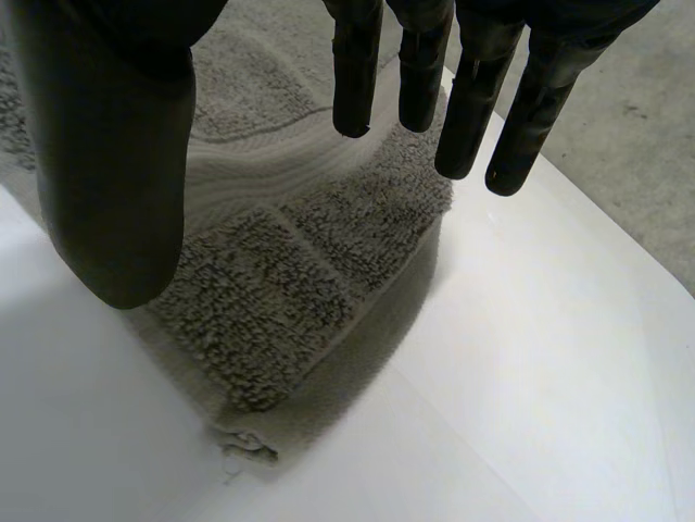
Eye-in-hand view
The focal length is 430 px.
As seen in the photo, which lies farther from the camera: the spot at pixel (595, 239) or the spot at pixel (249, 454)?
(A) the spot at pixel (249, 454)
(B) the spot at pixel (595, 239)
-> B
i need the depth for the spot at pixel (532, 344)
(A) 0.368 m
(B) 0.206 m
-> B
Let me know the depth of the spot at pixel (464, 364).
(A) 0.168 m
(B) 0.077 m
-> A
